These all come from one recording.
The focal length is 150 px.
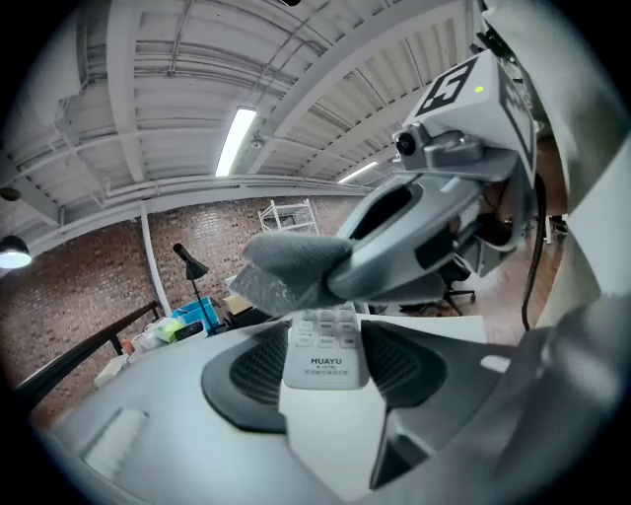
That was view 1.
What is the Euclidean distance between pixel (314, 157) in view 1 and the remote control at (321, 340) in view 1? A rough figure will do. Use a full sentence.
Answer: Measured point to point, pixel (314, 157) in view 1 and the remote control at (321, 340) in view 1 are 383 centimetres apart.
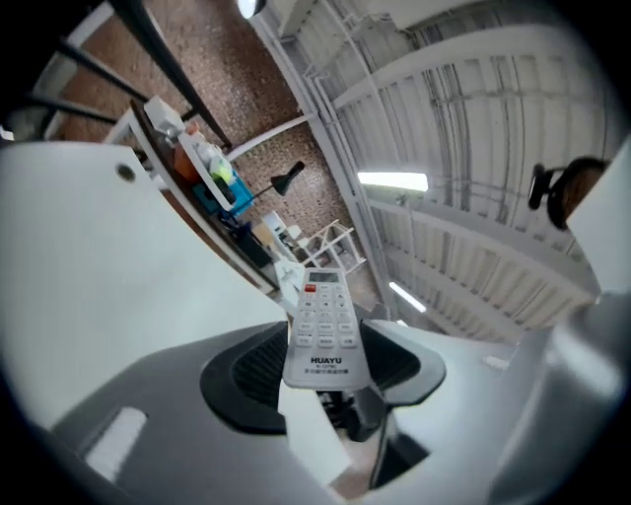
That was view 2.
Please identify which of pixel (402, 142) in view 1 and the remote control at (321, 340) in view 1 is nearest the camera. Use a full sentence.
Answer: Comparing how far pixel (402, 142) in view 1 and the remote control at (321, 340) in view 1 are from the camera, the nearer is the remote control at (321, 340) in view 1.
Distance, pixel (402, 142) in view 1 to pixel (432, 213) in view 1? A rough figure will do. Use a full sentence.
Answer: As the crow flies, pixel (402, 142) in view 1 to pixel (432, 213) in view 1 is 8 centimetres.
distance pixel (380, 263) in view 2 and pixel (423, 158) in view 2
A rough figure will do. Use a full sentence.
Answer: The segment joining pixel (380, 263) in view 2 and pixel (423, 158) in view 2 has a length of 304 centimetres.
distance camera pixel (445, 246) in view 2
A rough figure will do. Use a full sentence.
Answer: From the lens, pixel (445, 246) in view 2 is about 209 centimetres away.
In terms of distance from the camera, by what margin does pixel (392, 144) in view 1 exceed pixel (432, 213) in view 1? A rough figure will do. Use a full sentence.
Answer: How much farther pixel (392, 144) in view 1 is than pixel (432, 213) in view 1 from the camera: 321 centimetres.
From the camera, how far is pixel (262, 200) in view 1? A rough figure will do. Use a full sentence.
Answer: Along the camera's viewing axis, pixel (262, 200) in view 1 is 308 centimetres out.
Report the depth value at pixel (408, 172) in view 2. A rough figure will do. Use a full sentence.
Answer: Pixel (408, 172) in view 2 appears at a camera distance of 136 centimetres.
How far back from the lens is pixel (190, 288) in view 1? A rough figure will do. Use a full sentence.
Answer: In camera coordinates, pixel (190, 288) in view 1 has a depth of 193 centimetres.
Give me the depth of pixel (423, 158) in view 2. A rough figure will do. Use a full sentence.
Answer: The distance between the camera and pixel (423, 158) in view 2 comes out to 155 centimetres.
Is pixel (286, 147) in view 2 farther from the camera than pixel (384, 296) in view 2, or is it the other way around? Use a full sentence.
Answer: Comparing pixel (286, 147) in view 2 with pixel (384, 296) in view 2, the object at greater depth is pixel (384, 296) in view 2.
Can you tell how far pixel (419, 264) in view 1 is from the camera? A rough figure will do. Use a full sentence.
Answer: The estimated depth of pixel (419, 264) in view 1 from the camera is 8 centimetres.
